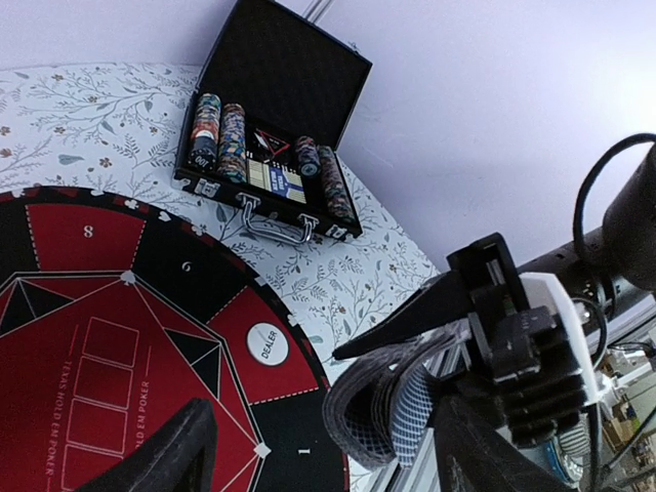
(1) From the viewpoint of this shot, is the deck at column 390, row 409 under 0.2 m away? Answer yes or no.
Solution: yes
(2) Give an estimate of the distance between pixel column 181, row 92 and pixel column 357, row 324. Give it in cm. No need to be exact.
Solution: approx. 48 cm
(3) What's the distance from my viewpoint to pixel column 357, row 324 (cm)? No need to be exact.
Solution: approx. 46 cm
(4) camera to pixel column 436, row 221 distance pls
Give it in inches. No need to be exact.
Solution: approx. 29 in
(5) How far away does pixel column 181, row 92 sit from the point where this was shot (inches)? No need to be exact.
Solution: approx. 21 in
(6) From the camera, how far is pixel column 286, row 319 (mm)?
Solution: approx. 387 mm
